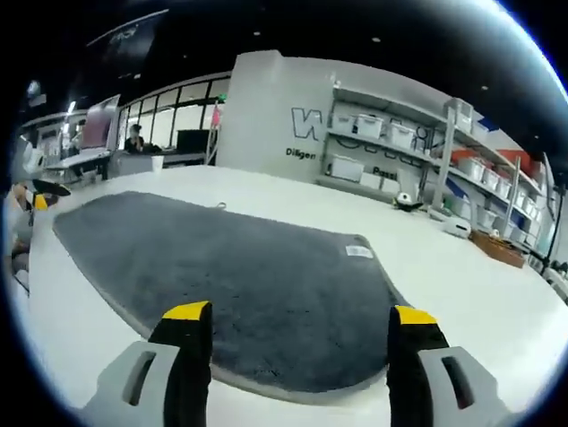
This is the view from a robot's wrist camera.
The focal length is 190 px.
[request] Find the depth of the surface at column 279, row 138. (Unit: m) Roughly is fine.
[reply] 2.68 metres.
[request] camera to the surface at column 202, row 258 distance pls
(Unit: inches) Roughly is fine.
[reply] 9 inches.
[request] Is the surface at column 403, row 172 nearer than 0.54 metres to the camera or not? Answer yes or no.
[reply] No.
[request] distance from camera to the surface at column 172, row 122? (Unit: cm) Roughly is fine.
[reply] 366 centimetres.
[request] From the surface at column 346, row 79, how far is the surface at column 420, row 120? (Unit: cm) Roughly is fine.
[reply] 122 centimetres.
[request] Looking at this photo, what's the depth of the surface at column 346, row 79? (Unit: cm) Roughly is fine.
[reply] 217 centimetres.
